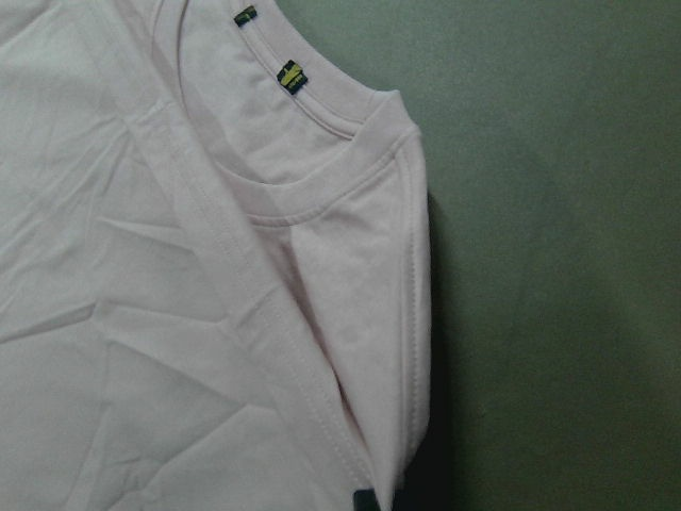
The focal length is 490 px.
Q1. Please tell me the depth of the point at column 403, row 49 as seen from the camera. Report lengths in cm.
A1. approx. 23.3 centimeters

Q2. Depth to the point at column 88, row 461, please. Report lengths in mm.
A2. approx. 240 millimeters

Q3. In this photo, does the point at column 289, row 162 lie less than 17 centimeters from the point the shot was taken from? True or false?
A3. false

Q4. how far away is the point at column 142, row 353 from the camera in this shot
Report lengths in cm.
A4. approx. 24.2 centimeters

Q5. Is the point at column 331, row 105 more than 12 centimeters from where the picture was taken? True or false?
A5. true

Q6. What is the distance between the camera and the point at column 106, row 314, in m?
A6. approx. 0.252 meters

